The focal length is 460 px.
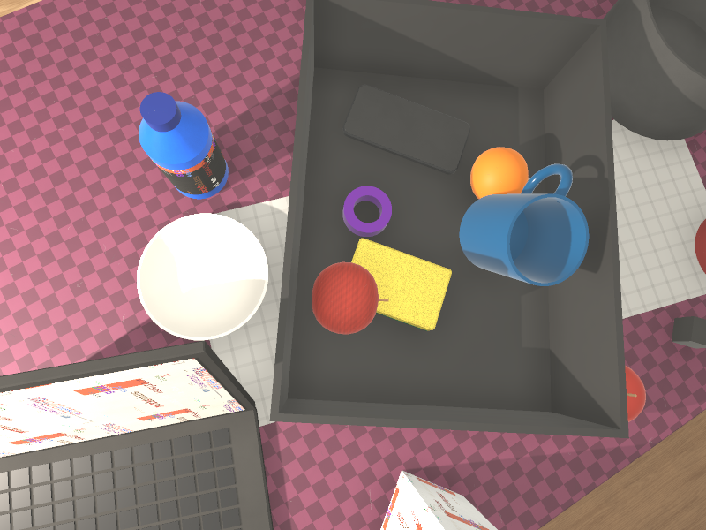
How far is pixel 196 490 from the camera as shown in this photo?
0.45m

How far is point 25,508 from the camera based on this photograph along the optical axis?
43.5cm

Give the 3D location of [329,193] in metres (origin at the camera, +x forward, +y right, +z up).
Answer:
(0.526, -0.027, 0.083)

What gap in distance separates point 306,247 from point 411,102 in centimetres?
21.5

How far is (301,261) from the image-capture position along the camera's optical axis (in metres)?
0.51

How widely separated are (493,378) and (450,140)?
0.28 m

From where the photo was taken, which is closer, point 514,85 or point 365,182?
point 365,182

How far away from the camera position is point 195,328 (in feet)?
1.56

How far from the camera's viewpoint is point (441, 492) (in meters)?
0.45

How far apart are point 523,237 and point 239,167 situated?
328 millimetres

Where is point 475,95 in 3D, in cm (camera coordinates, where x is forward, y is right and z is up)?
(56.4, 15.1, 20.9)

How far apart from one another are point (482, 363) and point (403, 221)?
0.594 ft

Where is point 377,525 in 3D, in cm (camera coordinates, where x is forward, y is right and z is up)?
(46.8, 2.5, -26.6)

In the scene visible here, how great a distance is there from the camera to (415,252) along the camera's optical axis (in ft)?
1.71

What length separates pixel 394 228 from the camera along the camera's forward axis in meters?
0.53

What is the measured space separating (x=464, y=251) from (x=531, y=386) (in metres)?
0.17

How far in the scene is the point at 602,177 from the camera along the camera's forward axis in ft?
1.43

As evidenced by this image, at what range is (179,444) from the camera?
17.91 inches

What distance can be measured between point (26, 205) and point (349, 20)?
401 mm
